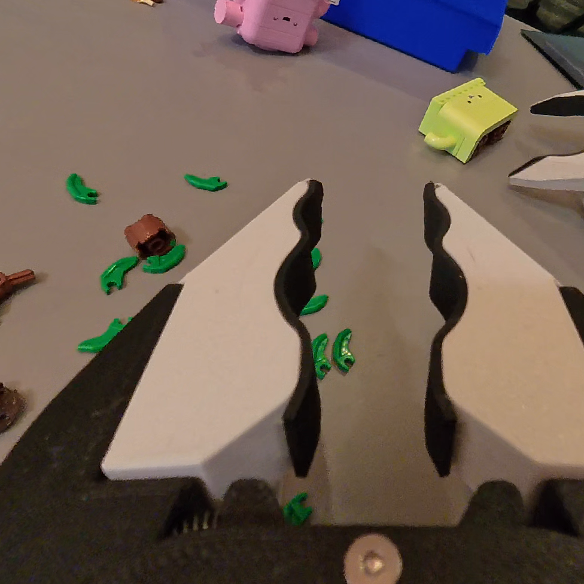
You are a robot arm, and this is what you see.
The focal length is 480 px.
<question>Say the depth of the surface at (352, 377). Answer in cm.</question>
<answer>Approx. 19.7 centimeters</answer>
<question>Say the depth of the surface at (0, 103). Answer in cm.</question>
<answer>Approx. 25.6 centimeters</answer>
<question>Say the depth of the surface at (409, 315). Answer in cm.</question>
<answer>Approx. 21.9 centimeters</answer>
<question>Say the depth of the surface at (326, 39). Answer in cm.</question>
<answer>Approx. 36.8 centimeters</answer>
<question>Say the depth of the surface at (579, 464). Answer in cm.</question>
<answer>Approx. 6.1 centimeters</answer>
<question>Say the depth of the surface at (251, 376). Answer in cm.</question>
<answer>Approx. 8.0 centimeters</answer>
